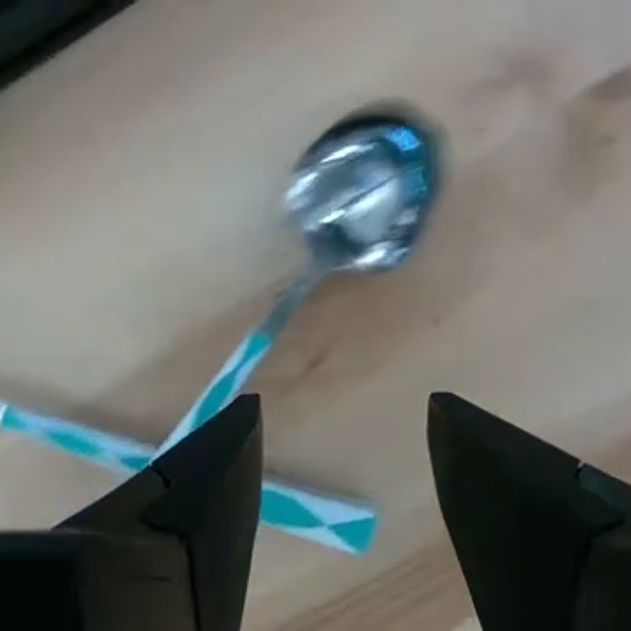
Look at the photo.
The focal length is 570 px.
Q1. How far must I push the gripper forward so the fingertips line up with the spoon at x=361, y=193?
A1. 77 mm along the approach axis.

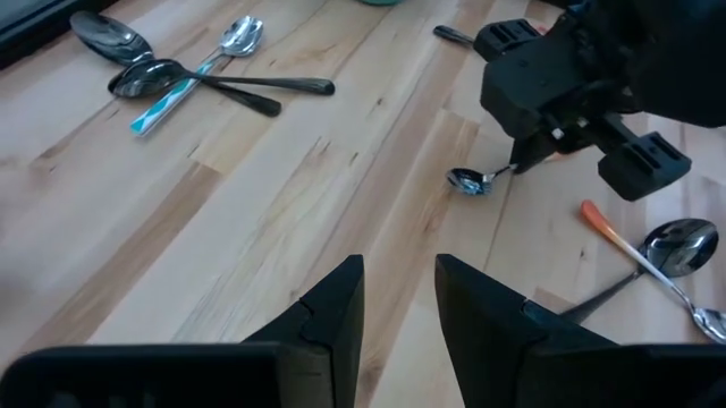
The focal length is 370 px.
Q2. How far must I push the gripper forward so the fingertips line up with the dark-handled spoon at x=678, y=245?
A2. 180 mm along the approach axis.

